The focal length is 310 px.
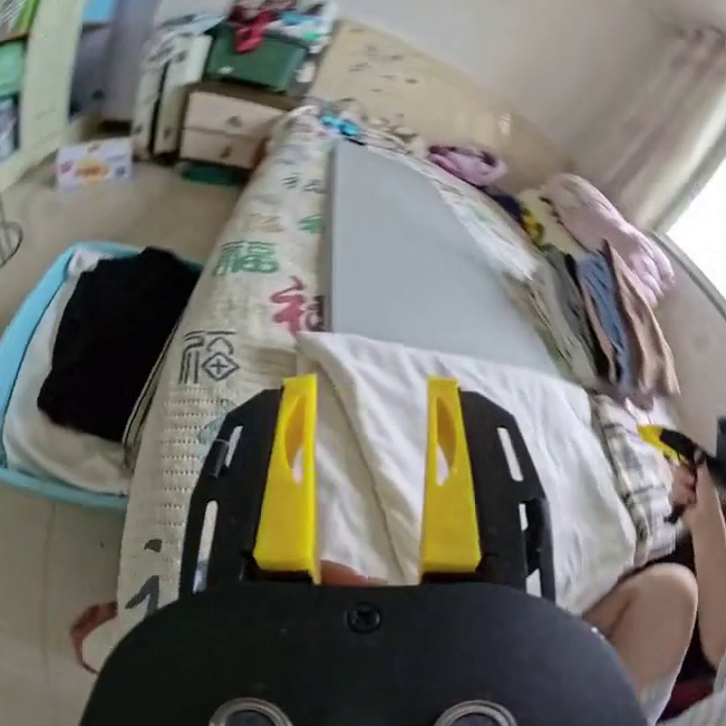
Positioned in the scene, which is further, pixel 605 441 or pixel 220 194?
pixel 220 194

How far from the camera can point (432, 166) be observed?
5.958ft

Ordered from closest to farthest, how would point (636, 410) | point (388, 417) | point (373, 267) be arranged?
point (388, 417) → point (373, 267) → point (636, 410)

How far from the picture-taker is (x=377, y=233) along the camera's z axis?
2.346 feet

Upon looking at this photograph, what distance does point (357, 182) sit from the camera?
0.930 m

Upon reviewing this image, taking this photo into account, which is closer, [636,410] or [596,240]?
[636,410]

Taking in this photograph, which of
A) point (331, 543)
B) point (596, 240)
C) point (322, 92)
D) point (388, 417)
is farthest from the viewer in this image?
point (322, 92)

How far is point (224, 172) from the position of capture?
161.8cm

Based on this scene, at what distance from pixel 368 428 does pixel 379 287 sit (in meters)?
0.318

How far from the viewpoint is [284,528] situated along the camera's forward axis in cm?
6.6

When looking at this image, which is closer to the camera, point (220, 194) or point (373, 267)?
point (373, 267)

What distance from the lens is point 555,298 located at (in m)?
0.891

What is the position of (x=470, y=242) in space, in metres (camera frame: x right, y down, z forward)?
(0.370, -0.421, 1.007)

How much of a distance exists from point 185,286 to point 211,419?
490mm

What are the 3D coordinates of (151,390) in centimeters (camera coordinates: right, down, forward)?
(-38.8, 4.9, 49.7)

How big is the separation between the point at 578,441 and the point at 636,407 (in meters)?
0.661

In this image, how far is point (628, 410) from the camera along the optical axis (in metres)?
0.751

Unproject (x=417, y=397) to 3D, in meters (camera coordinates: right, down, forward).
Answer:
(0.067, 0.042, 0.377)

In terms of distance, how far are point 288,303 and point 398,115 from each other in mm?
2254

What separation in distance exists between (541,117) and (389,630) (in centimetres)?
323.0

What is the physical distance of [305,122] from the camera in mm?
1316

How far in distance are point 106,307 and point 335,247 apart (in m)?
0.505

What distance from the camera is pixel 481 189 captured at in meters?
2.089
